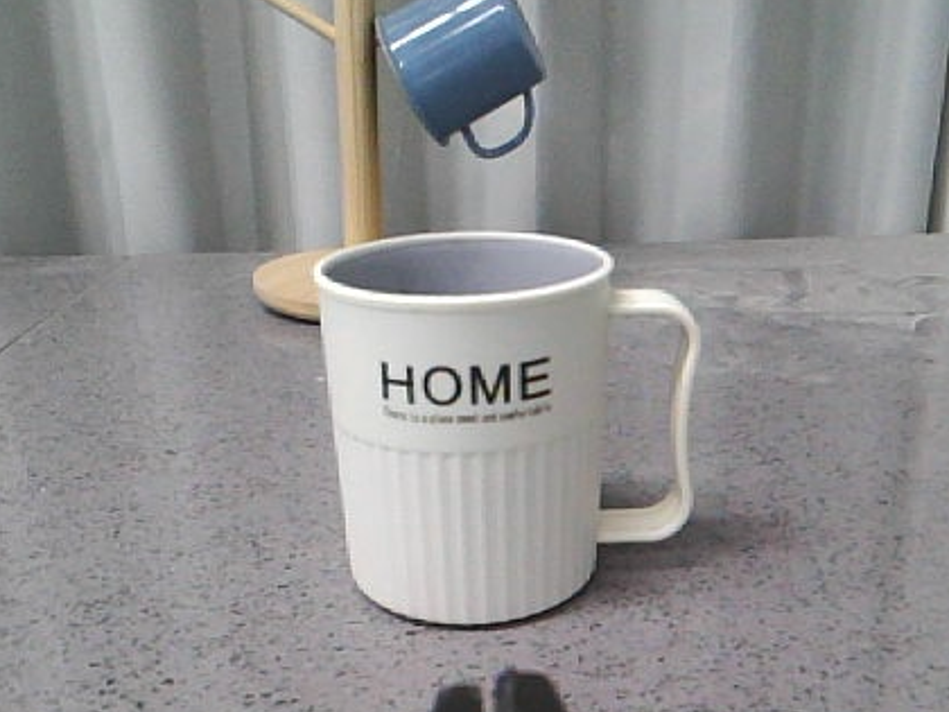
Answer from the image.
20 centimetres of clearance, enough for the white HOME cup at <466, 426>? Return a boolean. true
How far into the scene is the white HOME cup at <466, 426>, counting from the camera? Roughly is fine. Write numbers in words. twenty-nine centimetres
